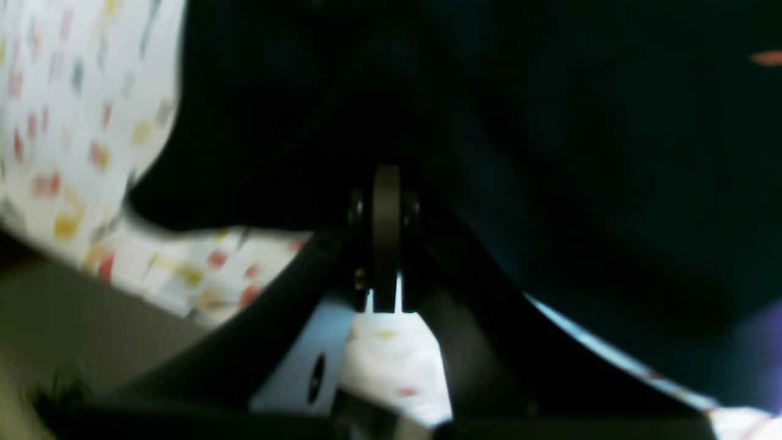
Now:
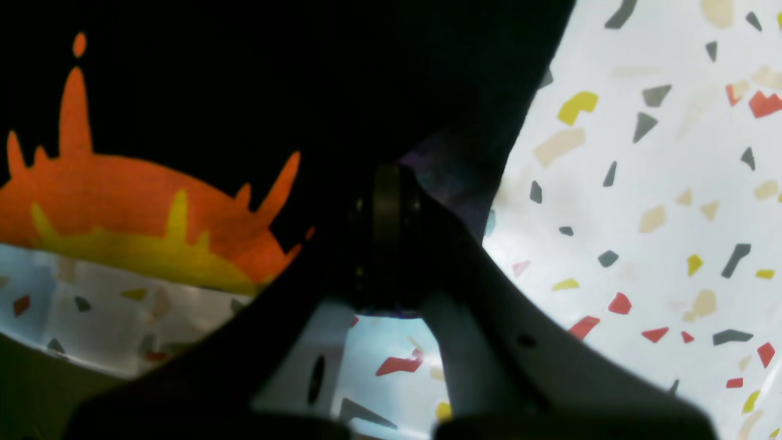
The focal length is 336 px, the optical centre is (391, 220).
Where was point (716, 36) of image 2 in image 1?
out of view
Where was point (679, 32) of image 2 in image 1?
out of view
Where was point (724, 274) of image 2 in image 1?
out of view
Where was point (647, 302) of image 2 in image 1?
out of view
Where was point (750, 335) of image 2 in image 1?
out of view
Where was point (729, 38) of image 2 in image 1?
out of view
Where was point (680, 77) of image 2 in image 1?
out of view
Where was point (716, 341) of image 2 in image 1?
out of view
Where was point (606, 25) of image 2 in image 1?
out of view
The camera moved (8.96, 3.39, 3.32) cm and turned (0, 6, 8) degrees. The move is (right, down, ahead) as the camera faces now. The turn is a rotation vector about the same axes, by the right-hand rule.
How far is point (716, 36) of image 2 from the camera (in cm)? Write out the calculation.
Match in image 1: out of view, so can't triangulate
Estimated depth ≈ 9.5 cm
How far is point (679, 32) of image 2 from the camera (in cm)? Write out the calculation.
Match in image 1: out of view, so can't triangulate
Estimated depth ≈ 9.5 cm
